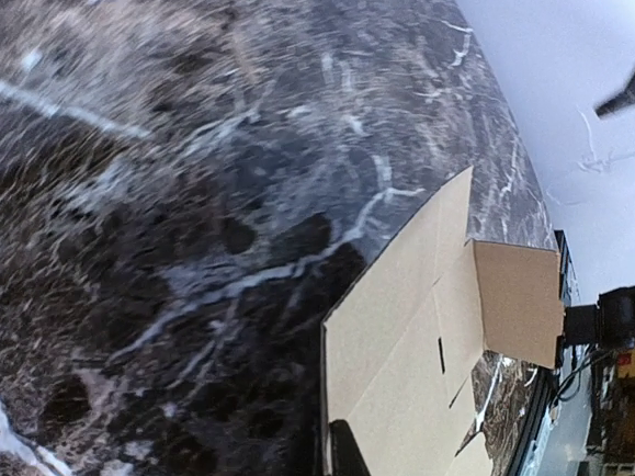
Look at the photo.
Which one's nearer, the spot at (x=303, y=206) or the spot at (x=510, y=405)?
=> The spot at (x=303, y=206)
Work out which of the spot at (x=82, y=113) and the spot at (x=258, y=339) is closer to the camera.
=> The spot at (x=82, y=113)
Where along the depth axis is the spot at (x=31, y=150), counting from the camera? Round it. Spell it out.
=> Four inches
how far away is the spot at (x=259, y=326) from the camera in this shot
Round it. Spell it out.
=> Six inches
